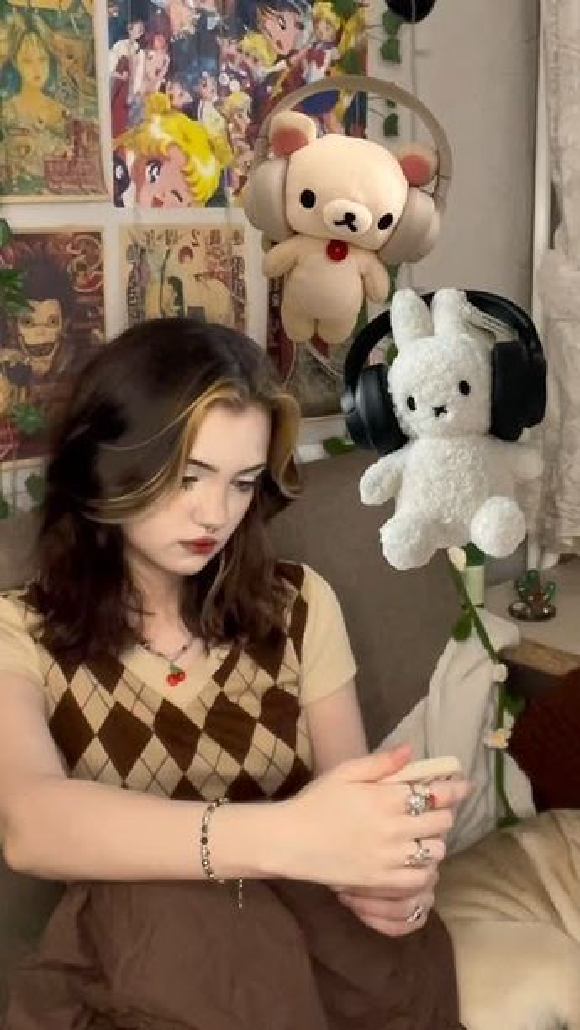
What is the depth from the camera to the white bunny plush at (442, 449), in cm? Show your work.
Opposite edges: (456, 288), (407, 570)
Physical size across the line of sight: about 23.4 cm
Size in pixels = sqrt((456 - 407)^2 + (570 - 288)^2) = 286 px
Focal length: about 1230 px
Distance from the camera = focal length * physical size / size in pixels = 1230 * 23.4 / 286 = 100.6 cm
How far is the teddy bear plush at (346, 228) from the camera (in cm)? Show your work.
Opposite edges: (295, 110), (295, 344)
Physical size across the line of sight: about 24.5 cm
Size in pixels = 344 - 110 = 234 px
Distance from the camera = focal length * physical size / size in pixels = 1230 * 24.5 / 234 = 128.8 cm
